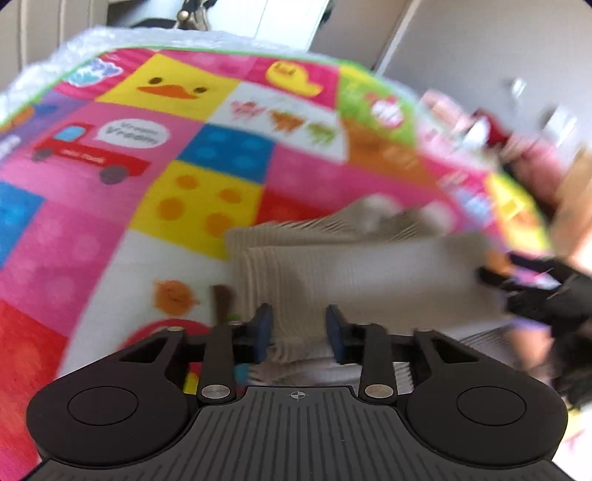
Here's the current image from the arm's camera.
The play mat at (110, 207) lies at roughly 19.2 cm from the camera.
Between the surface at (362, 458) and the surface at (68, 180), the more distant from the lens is the surface at (68, 180).
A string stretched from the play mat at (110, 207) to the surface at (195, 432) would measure 21.2 cm.
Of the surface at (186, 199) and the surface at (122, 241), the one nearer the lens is the surface at (122, 241).
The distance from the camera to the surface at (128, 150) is 23.8 cm.
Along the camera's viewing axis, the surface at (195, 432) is 4.5 cm out.
